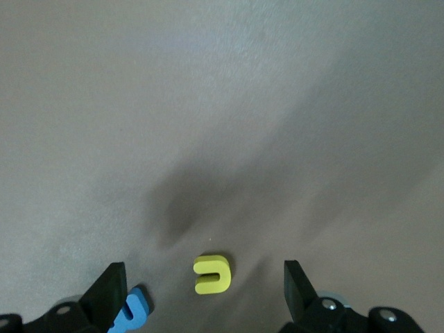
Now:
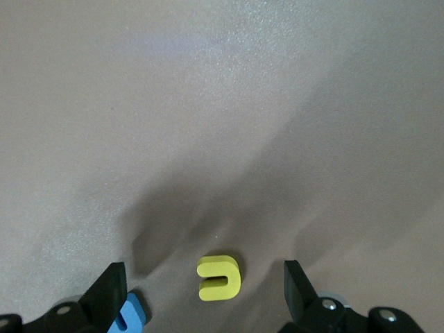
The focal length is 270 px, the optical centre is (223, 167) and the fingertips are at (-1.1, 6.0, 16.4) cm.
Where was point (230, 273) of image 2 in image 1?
[222, 271]
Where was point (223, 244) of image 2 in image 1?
[216, 245]
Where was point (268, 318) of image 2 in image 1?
[255, 309]
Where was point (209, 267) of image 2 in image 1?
[204, 265]
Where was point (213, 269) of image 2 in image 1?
[207, 267]
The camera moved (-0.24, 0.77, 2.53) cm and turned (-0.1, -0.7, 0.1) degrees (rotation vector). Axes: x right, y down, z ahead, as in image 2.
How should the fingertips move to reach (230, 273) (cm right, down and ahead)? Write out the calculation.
Match in image 1: (222, 271)
Lens distortion: small
Without the rotation = (222, 271) rotated by (0.1, 0.7, -0.1) degrees = (225, 270)
Disparity in x = 225 - 230 = -5 px, too small to triangulate
Depth ≈ 15.1 cm
Right of the camera = (x - centre x) · depth / focal length = (230 - 223) · 15.1 / 270 = 0.4 cm
Down from the camera = (y - centre y) · depth / focal length = (273 - 167) · 15.1 / 270 = 5.9 cm
From the fingertips = (right, down, depth) - fingertips = (0.4, 5.9, 15.1) - (-1.1, 6.0, 16.4) = (1.5, -0.1, -1.3) cm
Between the fingers? yes
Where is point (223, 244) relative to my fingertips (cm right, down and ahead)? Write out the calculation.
Match in image 1: (216, 245)
Lens distortion: small
Without the rotation = (216, 245) rotated by (0.1, 0.7, -0.1) degrees = (219, 244)
Disparity in x = 219 - 223 = -4 px, too small to triangulate
Depth ≈ 15.5 cm
Right of the camera = (x - centre x) · depth / focal length = (223 - 223) · 15.5 / 270 = 0.0 cm
Down from the camera = (y - centre y) · depth / focal length = (244 - 167) · 15.5 / 270 = 4.4 cm
From the fingertips = (right, down, depth) - fingertips = (0.0, 4.4, 15.5) - (-1.1, 6.0, 16.4) = (1.1, -1.6, -0.9) cm
Between the fingers? maybe
